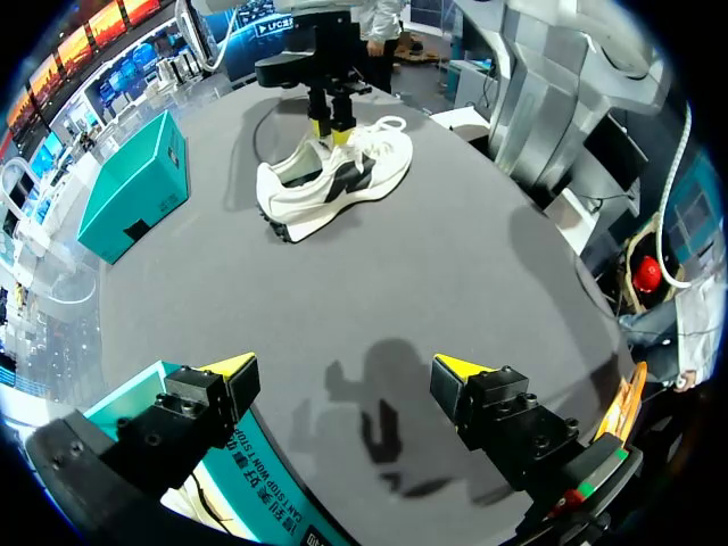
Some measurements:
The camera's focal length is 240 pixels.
point (x=374, y=391) distance to camera = 271 millimetres
point (x=527, y=147) distance to camera = 531 millimetres
foreground pick, point (x=253, y=222) vs point (x=315, y=72) = point (x=315, y=72)
deeper of point (x=192, y=254) and point (x=344, y=327) = point (x=192, y=254)
